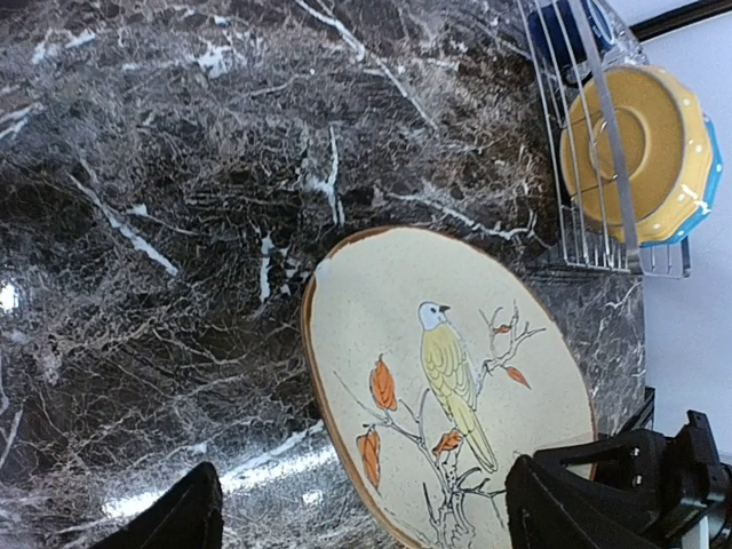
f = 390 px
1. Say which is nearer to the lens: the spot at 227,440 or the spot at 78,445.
spot at 78,445
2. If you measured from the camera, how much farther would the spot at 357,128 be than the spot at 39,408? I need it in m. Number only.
0.121
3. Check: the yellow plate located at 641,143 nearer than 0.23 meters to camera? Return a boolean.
False
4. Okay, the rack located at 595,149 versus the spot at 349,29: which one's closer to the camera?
spot at 349,29
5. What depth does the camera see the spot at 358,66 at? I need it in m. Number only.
0.280
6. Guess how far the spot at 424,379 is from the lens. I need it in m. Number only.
0.193
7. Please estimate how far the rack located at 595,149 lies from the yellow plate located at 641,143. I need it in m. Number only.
0.057
